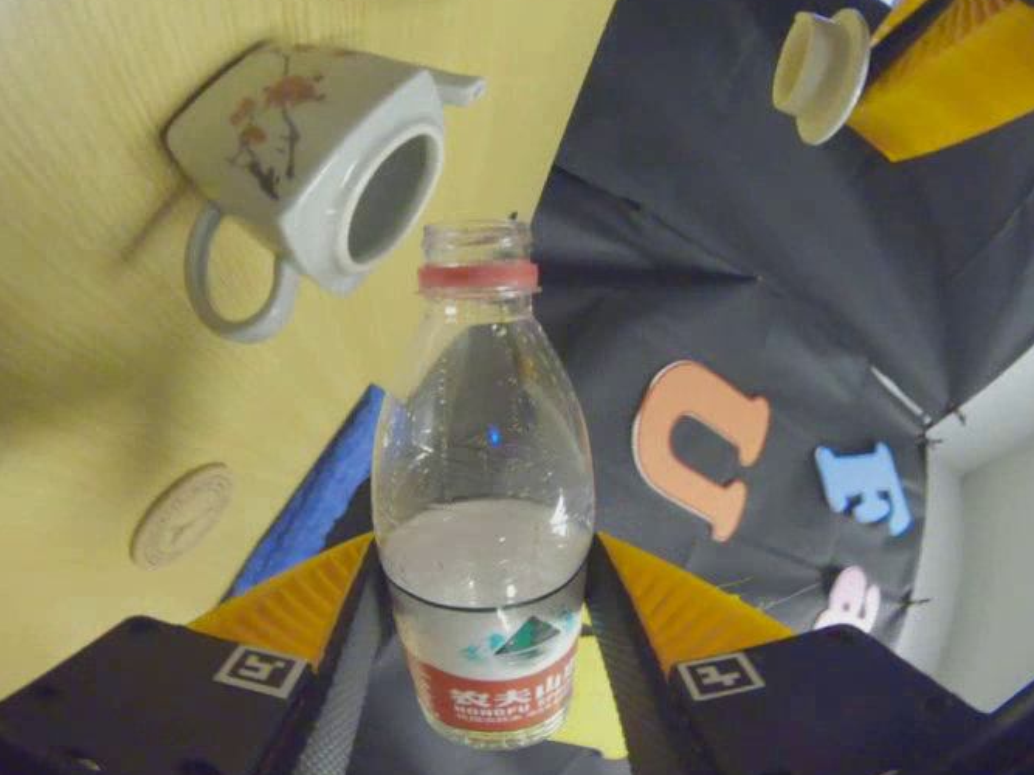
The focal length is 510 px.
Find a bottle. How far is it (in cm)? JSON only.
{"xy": [482, 484], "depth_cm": 11.0}
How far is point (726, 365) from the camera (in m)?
0.763
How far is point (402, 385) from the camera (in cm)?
11.8
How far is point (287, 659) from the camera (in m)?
0.070
